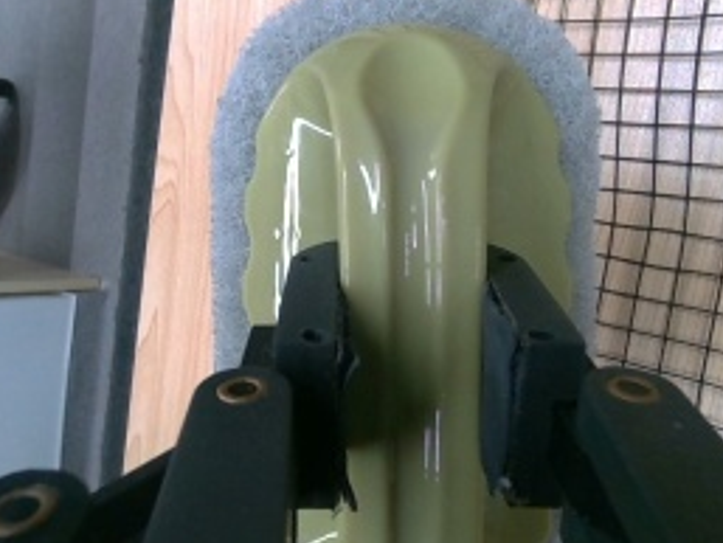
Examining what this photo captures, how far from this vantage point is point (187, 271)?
37.1cm

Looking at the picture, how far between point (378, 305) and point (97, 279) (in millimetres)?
1403

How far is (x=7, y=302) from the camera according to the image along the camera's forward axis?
3.808ft

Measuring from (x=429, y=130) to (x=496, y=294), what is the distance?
0.025 metres

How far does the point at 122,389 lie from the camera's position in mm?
1341

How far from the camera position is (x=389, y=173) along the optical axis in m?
0.086

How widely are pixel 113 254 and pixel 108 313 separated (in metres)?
0.134

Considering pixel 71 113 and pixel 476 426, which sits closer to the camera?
pixel 476 426

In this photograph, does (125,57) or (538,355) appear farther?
(125,57)

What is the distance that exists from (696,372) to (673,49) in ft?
0.391

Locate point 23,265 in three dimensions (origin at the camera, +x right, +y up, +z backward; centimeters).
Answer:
(-78.4, 1.3, -138.6)

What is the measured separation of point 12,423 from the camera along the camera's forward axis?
1.206m

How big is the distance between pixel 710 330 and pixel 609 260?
0.140ft

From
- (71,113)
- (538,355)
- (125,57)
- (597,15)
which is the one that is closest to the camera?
(538,355)

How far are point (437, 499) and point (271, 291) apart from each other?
0.151ft

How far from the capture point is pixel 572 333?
78 millimetres

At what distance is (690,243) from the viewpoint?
8.87 inches

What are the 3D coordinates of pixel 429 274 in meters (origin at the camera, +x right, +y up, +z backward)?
(0.009, 0.000, -0.086)

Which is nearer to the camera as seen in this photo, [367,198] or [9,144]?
[367,198]

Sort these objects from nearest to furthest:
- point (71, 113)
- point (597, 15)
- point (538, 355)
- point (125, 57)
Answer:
point (538, 355)
point (597, 15)
point (125, 57)
point (71, 113)

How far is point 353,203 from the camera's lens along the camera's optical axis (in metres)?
0.087

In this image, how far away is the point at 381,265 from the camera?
8.6 centimetres

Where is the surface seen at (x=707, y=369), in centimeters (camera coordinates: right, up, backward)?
(12.4, -3.5, -22.3)
